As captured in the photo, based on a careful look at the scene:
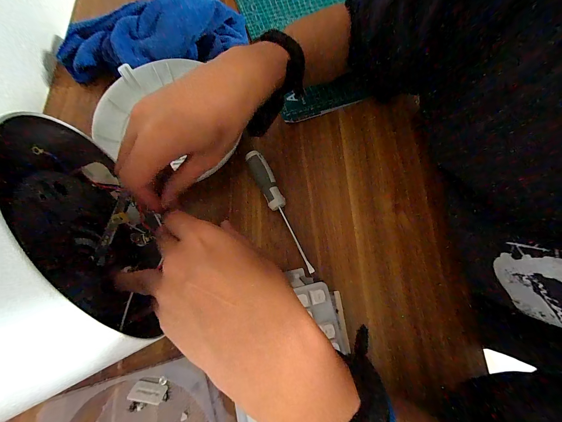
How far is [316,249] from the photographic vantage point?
0.322m

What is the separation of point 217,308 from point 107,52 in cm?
44.9

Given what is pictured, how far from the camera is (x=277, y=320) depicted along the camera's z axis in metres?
0.126

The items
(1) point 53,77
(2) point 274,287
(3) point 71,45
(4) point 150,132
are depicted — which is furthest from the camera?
(1) point 53,77

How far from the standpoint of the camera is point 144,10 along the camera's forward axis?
0.340m

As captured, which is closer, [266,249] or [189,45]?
[266,249]

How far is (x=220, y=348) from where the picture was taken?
123 millimetres

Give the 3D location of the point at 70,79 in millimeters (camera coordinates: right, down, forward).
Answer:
(-358, -223, 413)

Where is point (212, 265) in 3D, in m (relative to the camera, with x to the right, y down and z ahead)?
(-0.043, 0.034, 0.152)

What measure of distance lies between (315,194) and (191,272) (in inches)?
9.05

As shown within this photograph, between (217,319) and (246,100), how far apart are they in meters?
0.172

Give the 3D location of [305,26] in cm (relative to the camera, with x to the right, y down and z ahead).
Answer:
(3.0, -22.5, 29.5)

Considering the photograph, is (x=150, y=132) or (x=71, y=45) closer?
(x=150, y=132)

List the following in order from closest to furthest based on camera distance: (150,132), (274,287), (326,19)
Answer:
(274,287)
(150,132)
(326,19)

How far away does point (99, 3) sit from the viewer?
1.731 feet

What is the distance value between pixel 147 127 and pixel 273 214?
19.4 centimetres

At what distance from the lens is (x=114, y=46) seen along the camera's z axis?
0.371m

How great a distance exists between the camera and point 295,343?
122mm

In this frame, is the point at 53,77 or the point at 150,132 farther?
the point at 53,77

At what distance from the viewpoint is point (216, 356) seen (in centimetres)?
12.3

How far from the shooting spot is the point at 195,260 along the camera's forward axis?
156mm

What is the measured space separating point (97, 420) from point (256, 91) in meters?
0.380

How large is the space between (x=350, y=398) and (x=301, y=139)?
322 millimetres
